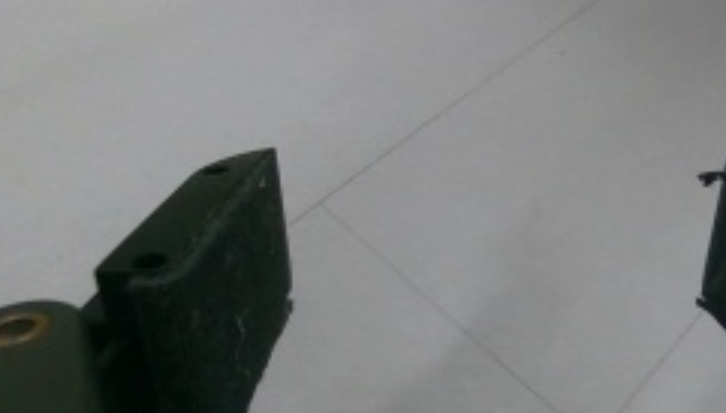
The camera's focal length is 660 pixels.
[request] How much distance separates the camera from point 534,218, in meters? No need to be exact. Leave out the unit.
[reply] 0.17
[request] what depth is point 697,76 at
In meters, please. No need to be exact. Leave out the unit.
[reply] 0.20
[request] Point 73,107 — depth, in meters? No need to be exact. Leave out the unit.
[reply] 0.21
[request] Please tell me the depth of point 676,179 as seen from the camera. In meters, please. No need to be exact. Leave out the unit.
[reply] 0.18
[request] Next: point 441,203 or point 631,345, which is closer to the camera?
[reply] point 631,345
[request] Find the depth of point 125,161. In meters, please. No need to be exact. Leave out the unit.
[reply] 0.20
